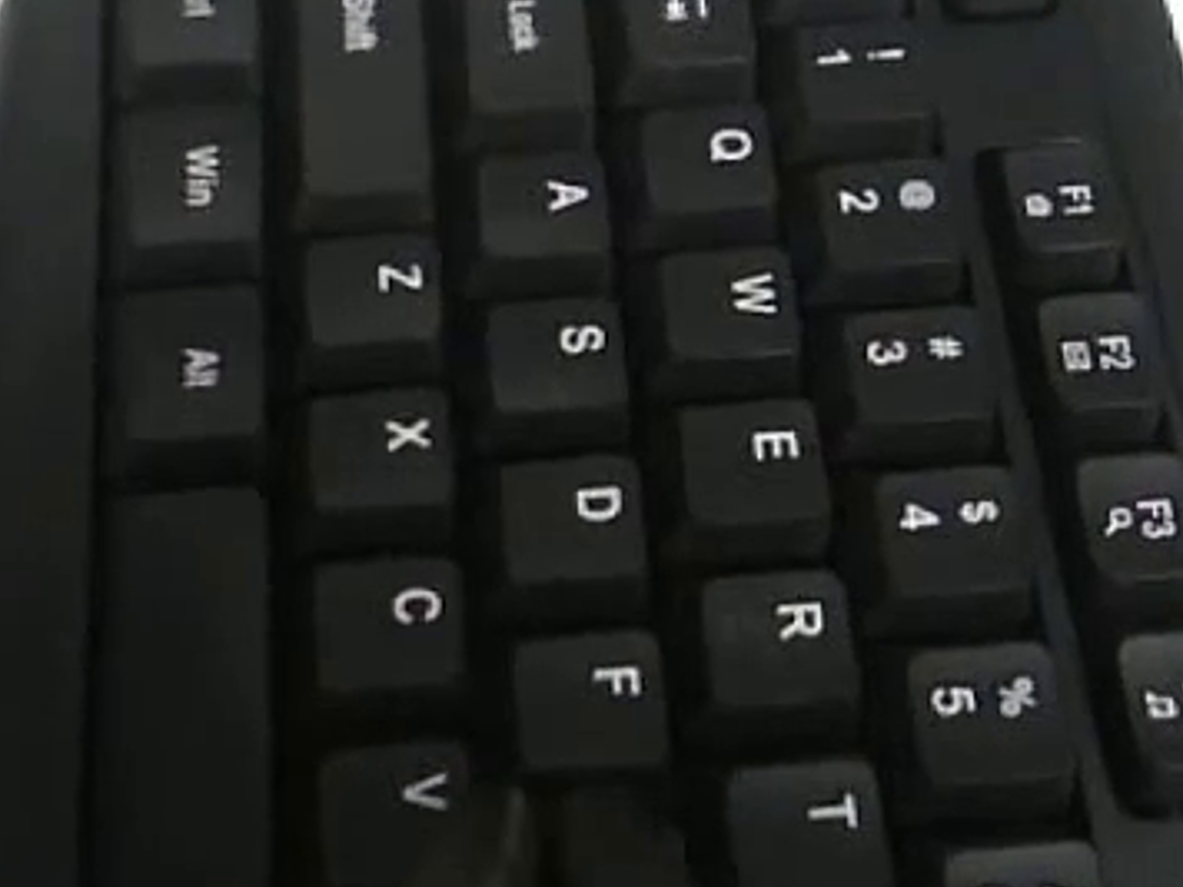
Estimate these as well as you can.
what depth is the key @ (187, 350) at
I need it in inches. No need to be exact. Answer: Close to 7in.
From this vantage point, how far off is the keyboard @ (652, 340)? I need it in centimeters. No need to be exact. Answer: The keyboard @ (652, 340) sits about 17cm away.
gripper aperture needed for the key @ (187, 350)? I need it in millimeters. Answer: My estimate is 16mm.
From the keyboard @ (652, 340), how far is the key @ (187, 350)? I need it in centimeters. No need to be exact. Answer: It's about 5cm.
